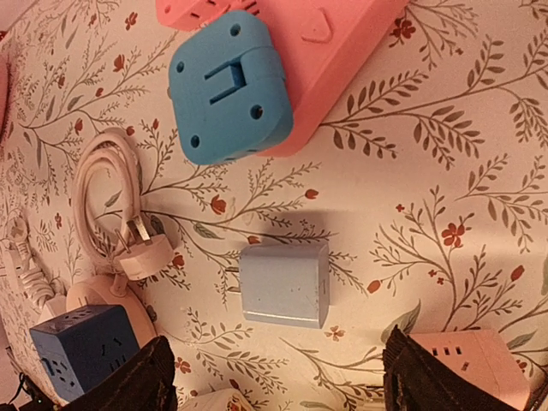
In a mirrored copy of this image, which would be further right, the blue plug at column 227, row 76 or the pink socket block at column 324, row 38? -> the blue plug
Which edge should a side-to-side scan start from, right or left, if the blue cube at column 86, row 342 is meant to come ahead of the blue plug at column 227, row 76? -> left
Suppose a half-photo thumbnail must include the blue cube at column 86, row 342. Which half, left or right, should it show? -> left
Suppose the wrist-camera picture is spun 180 degrees. Of the blue cube at column 86, row 342 or the pink socket block at column 324, row 38, which ends up closer to the image's top? -> the blue cube
